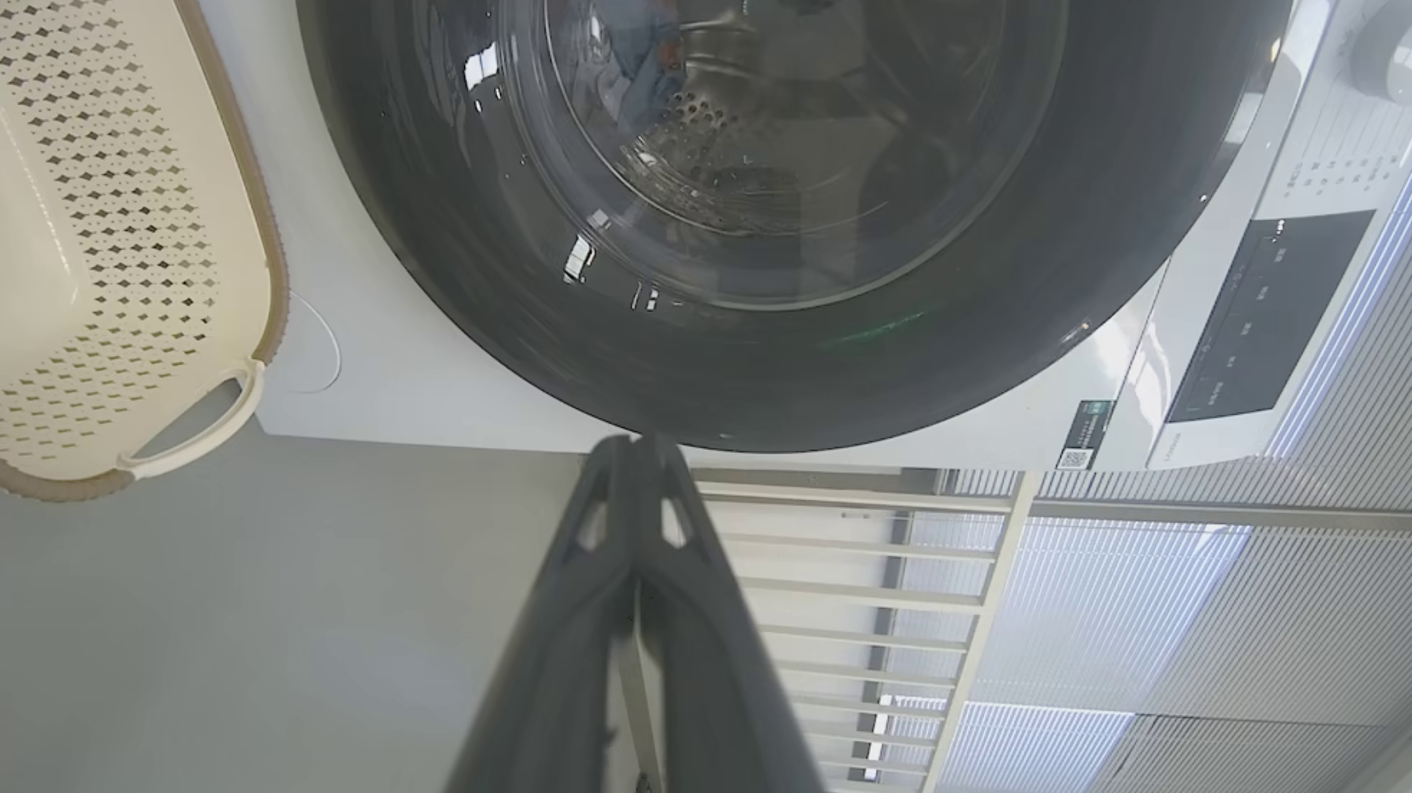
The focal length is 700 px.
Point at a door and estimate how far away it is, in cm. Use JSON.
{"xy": [425, 260], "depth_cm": 40.7}
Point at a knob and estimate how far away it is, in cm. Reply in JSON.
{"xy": [1409, 45], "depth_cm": 30.3}
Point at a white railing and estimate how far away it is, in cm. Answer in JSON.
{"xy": [884, 605], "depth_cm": 149.6}
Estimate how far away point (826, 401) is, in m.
0.427
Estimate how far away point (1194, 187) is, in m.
0.327
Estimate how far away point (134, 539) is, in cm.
48.4
